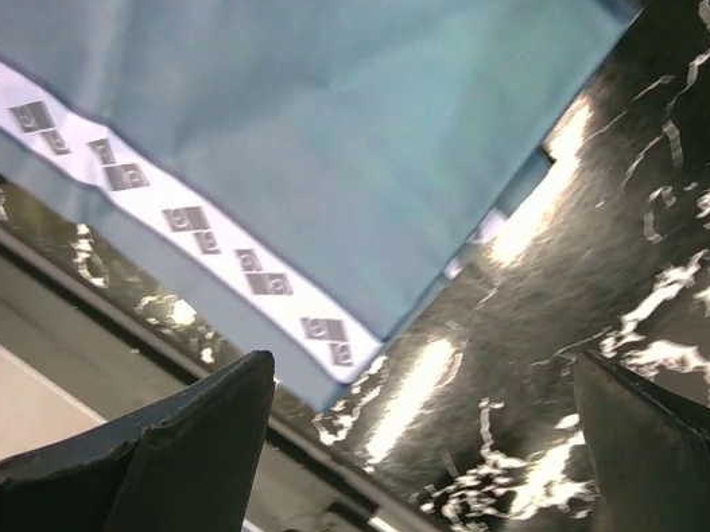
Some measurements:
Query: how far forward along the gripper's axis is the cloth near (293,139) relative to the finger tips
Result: about 0.147 meters
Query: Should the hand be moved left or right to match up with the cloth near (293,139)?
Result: left
